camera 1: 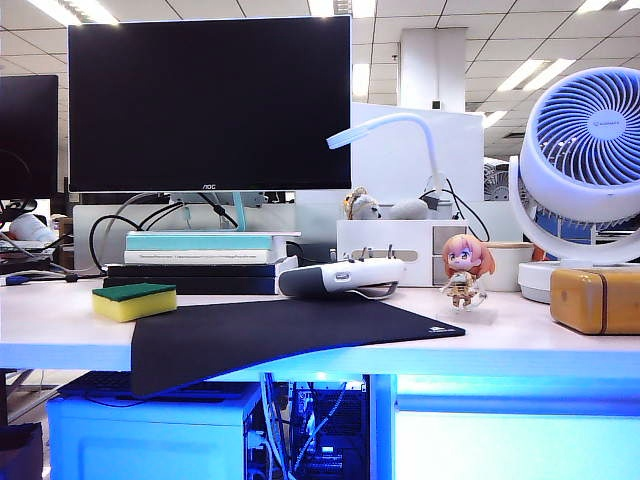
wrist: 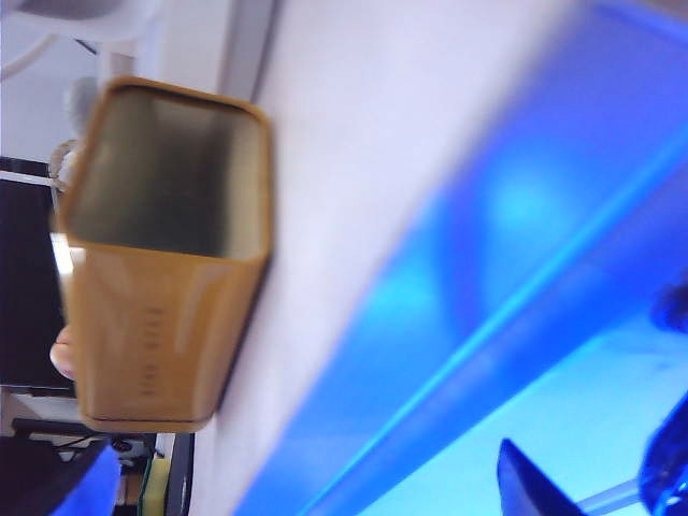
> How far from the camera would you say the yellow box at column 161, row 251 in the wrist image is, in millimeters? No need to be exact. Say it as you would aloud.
one hundred forty millimetres
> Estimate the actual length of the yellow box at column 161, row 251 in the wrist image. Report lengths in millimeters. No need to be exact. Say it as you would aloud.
one hundred fifty-five millimetres
